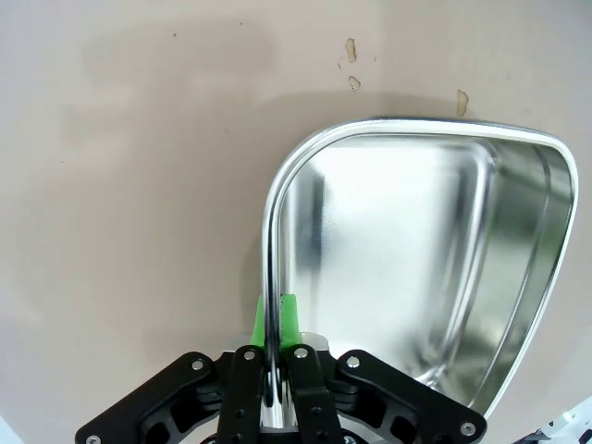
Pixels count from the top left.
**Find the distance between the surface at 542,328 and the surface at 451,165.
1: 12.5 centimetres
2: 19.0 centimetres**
2

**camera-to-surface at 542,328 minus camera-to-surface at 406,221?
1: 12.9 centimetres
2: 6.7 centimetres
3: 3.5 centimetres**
2

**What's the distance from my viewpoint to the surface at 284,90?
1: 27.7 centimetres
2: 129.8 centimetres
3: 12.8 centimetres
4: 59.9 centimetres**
3

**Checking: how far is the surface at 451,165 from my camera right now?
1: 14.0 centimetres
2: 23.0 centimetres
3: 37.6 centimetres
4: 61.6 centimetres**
1

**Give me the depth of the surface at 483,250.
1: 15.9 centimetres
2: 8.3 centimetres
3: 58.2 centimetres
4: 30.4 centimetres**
1

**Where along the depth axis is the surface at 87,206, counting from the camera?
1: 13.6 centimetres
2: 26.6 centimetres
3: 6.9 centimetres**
1

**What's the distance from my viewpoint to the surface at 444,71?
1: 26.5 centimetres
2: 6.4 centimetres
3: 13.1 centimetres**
3

